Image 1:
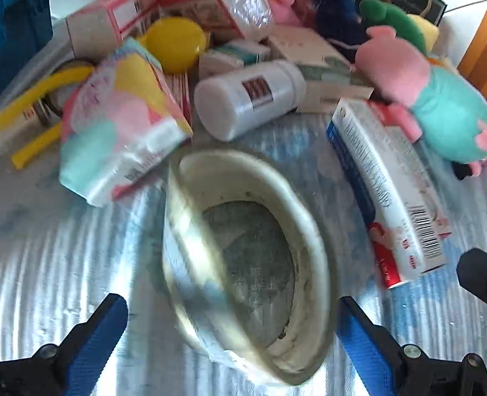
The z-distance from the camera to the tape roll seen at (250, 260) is fourteen centimetres.
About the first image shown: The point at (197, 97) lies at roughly seventeen centimetres from the camera.
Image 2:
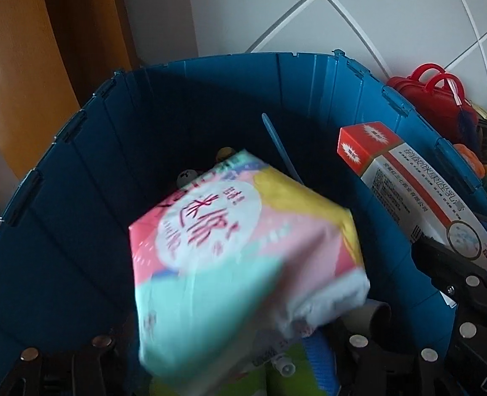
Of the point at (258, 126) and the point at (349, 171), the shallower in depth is the point at (349, 171).
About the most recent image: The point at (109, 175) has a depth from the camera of thirty-one centimetres.
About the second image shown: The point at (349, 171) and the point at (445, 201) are twenty-eight centimetres apart.
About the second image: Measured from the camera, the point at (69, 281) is twenty centimetres away.
